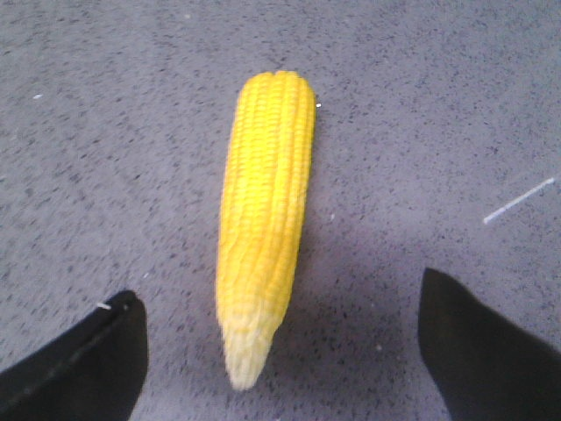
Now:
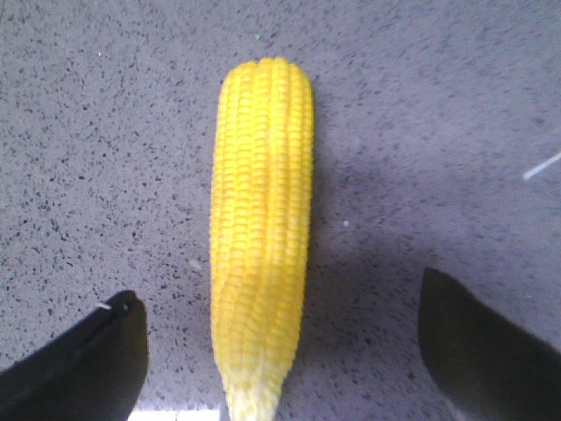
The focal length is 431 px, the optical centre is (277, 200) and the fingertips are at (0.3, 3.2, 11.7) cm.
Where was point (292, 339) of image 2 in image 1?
[285, 296]
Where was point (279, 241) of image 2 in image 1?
[281, 214]
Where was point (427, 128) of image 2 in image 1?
[404, 146]
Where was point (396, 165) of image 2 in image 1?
[377, 173]
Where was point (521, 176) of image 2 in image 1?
[478, 192]
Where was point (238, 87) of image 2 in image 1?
[257, 90]
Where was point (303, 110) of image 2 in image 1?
[308, 115]
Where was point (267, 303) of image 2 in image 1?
[268, 263]
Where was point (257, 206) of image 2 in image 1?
[266, 183]
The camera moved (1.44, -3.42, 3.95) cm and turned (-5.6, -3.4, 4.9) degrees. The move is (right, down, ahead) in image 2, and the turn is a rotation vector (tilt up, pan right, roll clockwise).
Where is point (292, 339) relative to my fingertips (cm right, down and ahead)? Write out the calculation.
In image 1: (285, 296)
Lens distortion: small
Without the rotation = (285, 296) rotated by (5.6, 3.4, -4.9) degrees = (317, 251)
Parallax in y = 251 − 339 = -88 px
Pixels from centre = 251 − 200 = 51 px
Depth = (focal length × move down − pixels from centre × move ahead) ÷ parallax = (431 × (-3.42) − 51 × 3.95) ÷ (-88) = (-1474.02 − 201.45) ÷ (-88) = -1675.47 ÷ (-88) = 19.0 cm
Right of the camera = (x − centre x) × depth ÷ focal length = (292 − 277) × 19.0 ÷ 431 = 0.7 cm
Down from the camera = (y − centre y) × depth ÷ focal length = (339 − 200) × 19.0 ÷ 431 = 6.1 cm
Offset = (right, down, depth) − fingertips = (0.7, 6.1, 19.0) − (0.3, 3.2, 11.7) = (0.4, 2.9, 7.3) cm
Between the fingers? no
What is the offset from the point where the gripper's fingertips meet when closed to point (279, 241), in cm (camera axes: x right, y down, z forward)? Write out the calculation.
In image 1: (281, 214)
Lens distortion: small
Without the rotation = (281, 214) rotated by (5.6, 3.4, -4.9) degrees = (306, 170)
Parallax in y = 170 − 241 = -71 px
Pixels from centre = 170 − 200 = -30 px
Depth = (focal length × move down − pixels from centre × move ahead) ÷ parallax = (431 × (-3.42) − (-30) × 3.95) ÷ (-71) = (-1474.02 − (-118.5)) ÷ (-71) = -1355.52 ÷ (-71) = 19.1 cm
Right of the camera = (x − centre x) × depth ÷ focal length = (279 − 277) × 19.1 ÷ 431 = 0.1 cm
Down from the camera = (y − centre y) × depth ÷ focal length = (241 − 200) × 19.1 ÷ 431 = 1.8 cm
Offset = (right, down, depth) − fingertips = (0.1, 1.8, 19.1) − (0.3, 3.2, 11.7) = (-0.2, -1.4, 7.4) cm
Between the fingers? no
